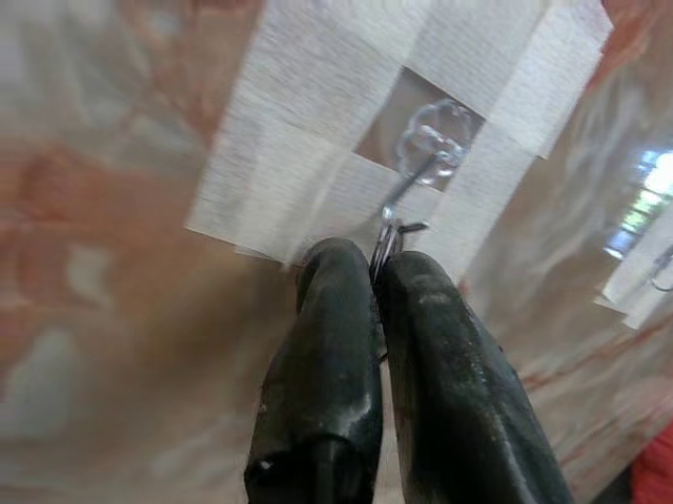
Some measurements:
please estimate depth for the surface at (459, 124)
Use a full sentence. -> Looking through the camera, the surface at (459, 124) is about 11.1 centimetres away.
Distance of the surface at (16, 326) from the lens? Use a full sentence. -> From the viewpoint of this photo, the surface at (16, 326) is 8.5 centimetres away.
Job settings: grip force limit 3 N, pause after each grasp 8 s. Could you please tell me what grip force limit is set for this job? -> The grip force limit is 3 N.
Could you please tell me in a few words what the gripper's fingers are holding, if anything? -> A small, thin metal piece
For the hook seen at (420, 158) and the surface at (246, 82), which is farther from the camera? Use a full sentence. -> In this photo, of the hook seen at (420, 158) and the surface at (246, 82), the more distant one is the hook seen at (420, 158).
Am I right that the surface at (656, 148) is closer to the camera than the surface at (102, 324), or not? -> No.
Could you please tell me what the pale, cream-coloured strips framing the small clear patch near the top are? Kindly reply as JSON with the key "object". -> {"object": "masking tape"}
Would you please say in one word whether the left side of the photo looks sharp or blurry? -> Blurry
